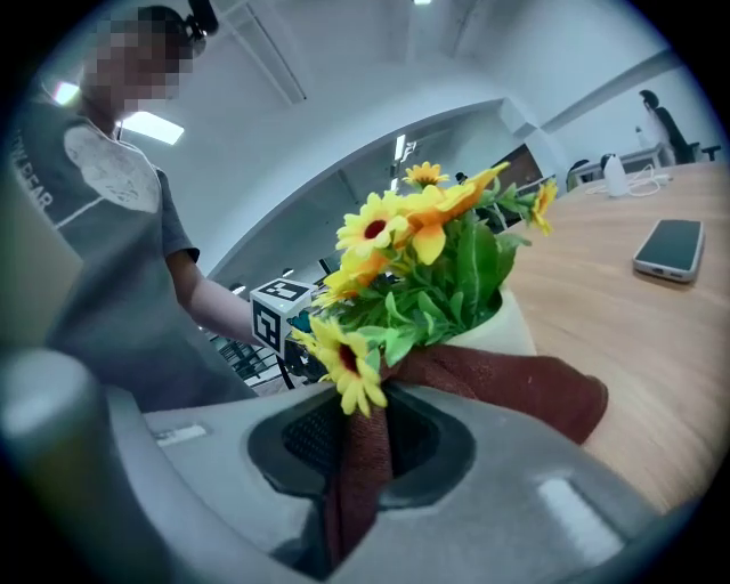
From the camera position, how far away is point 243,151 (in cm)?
175.3

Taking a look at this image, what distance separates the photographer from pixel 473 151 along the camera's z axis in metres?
2.967

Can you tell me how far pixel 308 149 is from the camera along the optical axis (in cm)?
175.5

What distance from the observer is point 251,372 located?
330.1 centimetres

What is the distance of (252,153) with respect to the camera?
1.767m

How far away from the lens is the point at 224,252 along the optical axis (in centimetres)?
217.3

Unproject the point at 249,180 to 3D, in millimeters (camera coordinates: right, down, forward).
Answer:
(-1642, -1575, 1878)

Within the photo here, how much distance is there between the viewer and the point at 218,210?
78.80 inches

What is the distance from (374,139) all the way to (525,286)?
238.5 centimetres

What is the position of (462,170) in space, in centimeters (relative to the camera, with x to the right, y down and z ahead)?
(260.7, -334.8, 374.9)

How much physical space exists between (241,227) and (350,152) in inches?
71.10

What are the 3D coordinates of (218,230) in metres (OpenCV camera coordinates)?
(-2.288, -0.963, 2.087)

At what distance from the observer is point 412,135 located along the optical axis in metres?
3.042

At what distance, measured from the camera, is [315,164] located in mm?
1806

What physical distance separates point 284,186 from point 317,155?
57.5 centimetres
